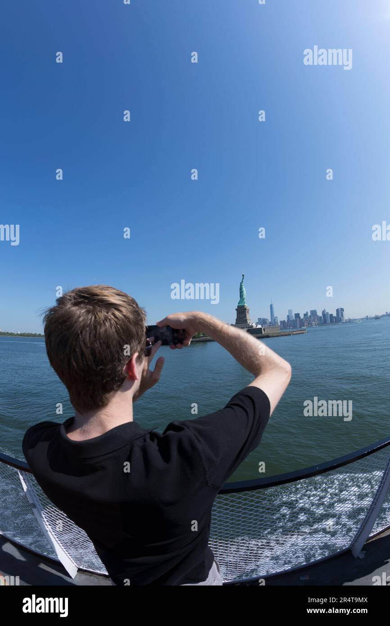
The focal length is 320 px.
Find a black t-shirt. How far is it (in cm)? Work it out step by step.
Location: (148, 486)
Edges: (64, 510), (257, 445)
Size in pixels = sqrt((257 - 64)^2 + (510 - 445)^2) = 204 px
Real size ≈ 48.0 cm
Distance = focal length * real size / size in pixels = 320 * 48.0 / 204 = 75.3 cm
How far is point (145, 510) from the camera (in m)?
0.715
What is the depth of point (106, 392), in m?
0.824
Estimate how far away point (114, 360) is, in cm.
82.3
